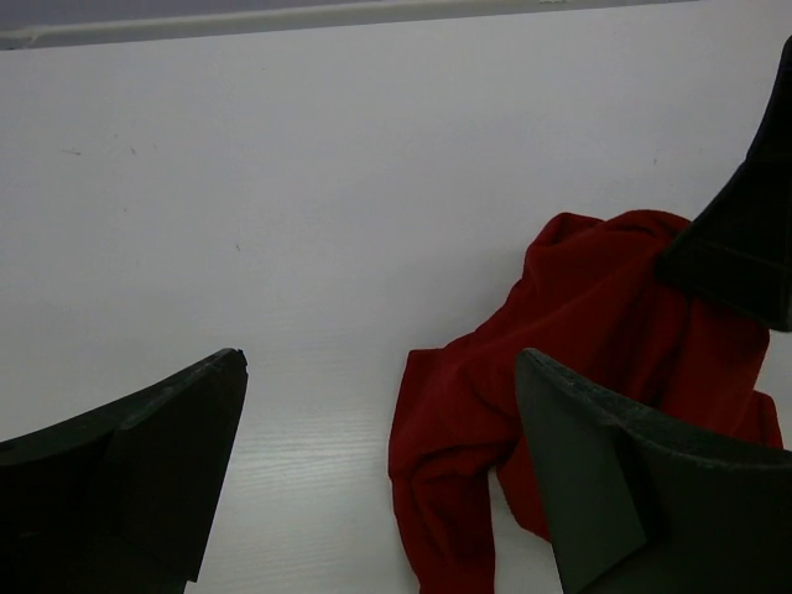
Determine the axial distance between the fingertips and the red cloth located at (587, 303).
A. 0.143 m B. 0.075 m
B
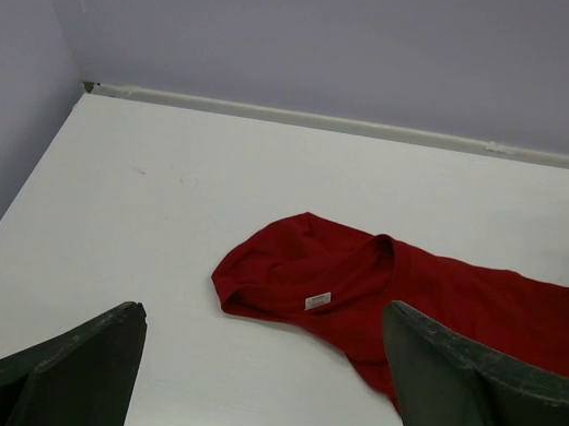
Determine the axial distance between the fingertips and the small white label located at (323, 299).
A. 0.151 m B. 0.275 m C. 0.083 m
A
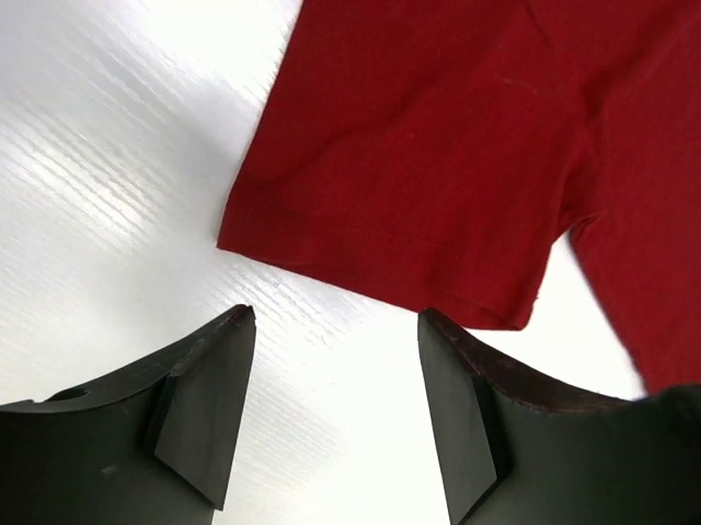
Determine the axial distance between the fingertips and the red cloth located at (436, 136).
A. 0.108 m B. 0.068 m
A
